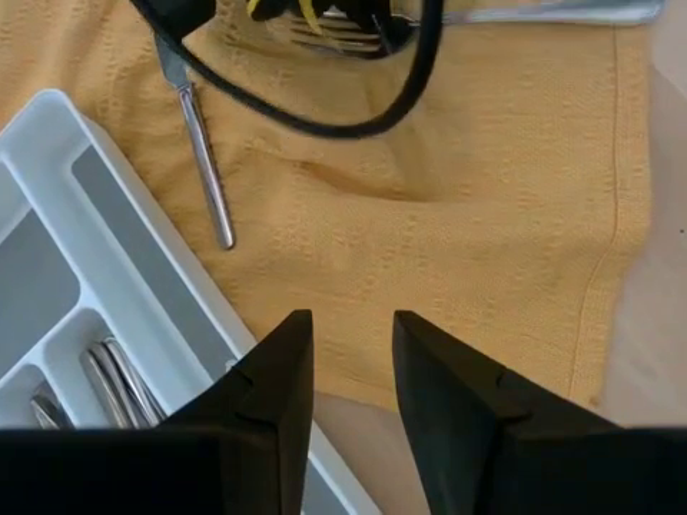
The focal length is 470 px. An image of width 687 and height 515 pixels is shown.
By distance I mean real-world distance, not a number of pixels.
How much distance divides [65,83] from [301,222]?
20.9 centimetres

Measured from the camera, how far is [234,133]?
0.30m

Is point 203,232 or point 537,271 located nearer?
point 537,271

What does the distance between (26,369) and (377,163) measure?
0.853 feet

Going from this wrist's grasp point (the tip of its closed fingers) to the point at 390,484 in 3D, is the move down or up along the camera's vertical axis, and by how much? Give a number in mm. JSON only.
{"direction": "down", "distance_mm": 113}

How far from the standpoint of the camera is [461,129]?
26.5 cm

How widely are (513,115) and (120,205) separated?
258 mm

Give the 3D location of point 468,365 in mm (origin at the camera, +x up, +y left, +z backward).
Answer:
(-18, -20, -77)

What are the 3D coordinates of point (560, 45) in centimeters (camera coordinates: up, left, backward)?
(11.4, -11.5, -25.4)

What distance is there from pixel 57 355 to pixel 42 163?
133 mm

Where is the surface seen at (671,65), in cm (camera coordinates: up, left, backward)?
(9.7, -16.5, -24.4)

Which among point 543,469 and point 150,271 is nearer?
point 543,469

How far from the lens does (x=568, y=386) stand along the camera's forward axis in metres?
0.25

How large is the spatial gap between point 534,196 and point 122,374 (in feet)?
0.89

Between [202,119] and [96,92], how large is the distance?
3.32 inches

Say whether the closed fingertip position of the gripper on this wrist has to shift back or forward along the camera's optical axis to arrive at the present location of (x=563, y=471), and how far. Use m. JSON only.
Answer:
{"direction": "back", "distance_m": 0.062}

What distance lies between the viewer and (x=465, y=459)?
0.226ft

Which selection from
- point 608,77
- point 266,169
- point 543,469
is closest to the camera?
point 543,469

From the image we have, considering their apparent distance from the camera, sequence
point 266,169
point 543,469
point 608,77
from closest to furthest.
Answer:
point 543,469, point 608,77, point 266,169

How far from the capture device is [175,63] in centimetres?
30.7

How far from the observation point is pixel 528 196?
255 millimetres

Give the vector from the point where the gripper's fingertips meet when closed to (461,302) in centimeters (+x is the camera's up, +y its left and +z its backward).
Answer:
(-0.6, -6.1, -15.0)

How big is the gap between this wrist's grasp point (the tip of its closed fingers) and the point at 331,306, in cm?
17.0

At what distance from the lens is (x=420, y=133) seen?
0.889 ft

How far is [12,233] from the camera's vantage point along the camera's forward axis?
33.7 cm

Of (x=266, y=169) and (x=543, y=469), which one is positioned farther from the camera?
(x=266, y=169)

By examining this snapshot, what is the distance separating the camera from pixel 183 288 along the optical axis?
0.989 ft
